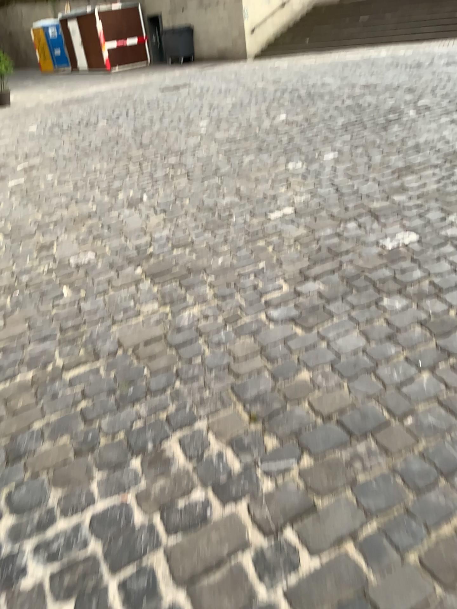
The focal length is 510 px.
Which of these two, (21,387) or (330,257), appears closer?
(21,387)

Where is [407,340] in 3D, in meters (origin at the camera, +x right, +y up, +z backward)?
(0.75, -0.16, -2.16)

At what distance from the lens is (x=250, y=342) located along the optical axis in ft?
7.62

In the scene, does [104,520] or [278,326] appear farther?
[278,326]

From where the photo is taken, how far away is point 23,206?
468 cm

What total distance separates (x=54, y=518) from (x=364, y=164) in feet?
12.1

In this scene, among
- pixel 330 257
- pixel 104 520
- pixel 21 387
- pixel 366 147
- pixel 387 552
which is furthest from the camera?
pixel 366 147

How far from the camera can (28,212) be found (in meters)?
4.53

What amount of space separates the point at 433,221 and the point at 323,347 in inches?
56.3

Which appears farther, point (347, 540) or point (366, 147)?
point (366, 147)

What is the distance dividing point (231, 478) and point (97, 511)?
17.8 inches

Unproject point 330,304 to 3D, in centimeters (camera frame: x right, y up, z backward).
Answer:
(49, -1, -248)

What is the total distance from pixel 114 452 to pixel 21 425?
47 cm

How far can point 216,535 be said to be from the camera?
1.52 meters

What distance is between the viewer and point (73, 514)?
169 cm

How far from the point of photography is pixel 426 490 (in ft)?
5.04

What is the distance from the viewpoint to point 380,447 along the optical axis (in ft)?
5.57

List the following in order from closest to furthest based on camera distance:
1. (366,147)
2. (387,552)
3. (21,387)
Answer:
(387,552) < (21,387) < (366,147)

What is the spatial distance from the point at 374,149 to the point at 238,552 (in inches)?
160

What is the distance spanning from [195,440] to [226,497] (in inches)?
11.3

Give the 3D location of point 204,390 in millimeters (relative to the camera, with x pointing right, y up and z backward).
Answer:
(-102, -359, -2090)

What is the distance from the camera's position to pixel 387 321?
229 centimetres

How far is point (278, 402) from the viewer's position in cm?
196
